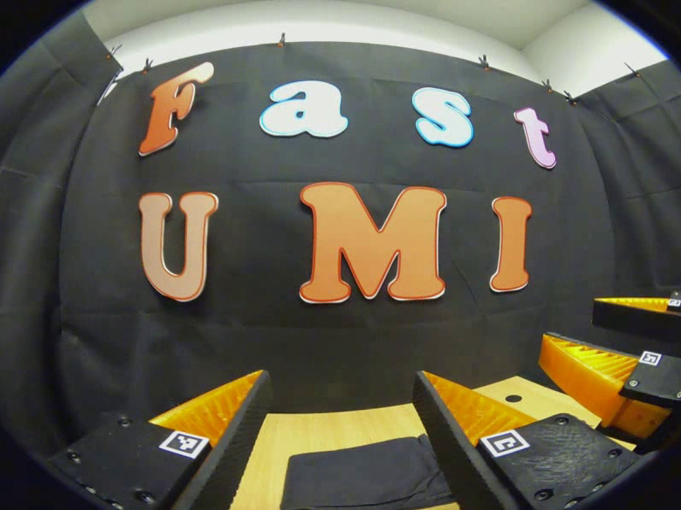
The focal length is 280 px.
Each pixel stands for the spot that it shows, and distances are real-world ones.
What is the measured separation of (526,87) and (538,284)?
878mm

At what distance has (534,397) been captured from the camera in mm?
587

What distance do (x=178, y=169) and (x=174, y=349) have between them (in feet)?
1.908

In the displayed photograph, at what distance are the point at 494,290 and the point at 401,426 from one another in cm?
51.7

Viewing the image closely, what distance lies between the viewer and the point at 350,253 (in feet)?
2.142

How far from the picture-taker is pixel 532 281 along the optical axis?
2.375 feet

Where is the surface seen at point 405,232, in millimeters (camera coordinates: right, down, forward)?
(160, -64, 658)

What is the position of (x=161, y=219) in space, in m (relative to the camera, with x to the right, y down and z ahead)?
(-0.486, -0.111, 0.625)

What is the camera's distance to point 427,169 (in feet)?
2.208

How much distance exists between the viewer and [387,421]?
643 mm

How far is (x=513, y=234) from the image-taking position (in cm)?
69.7

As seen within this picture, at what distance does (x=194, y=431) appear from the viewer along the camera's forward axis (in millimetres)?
74

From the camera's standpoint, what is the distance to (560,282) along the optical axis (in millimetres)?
741

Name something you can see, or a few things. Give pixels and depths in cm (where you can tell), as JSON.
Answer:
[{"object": "folded jeans", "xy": [365, 483]}, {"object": "pale wood table", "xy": [343, 428], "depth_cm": 61.8}]

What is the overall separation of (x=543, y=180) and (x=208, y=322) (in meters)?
1.145
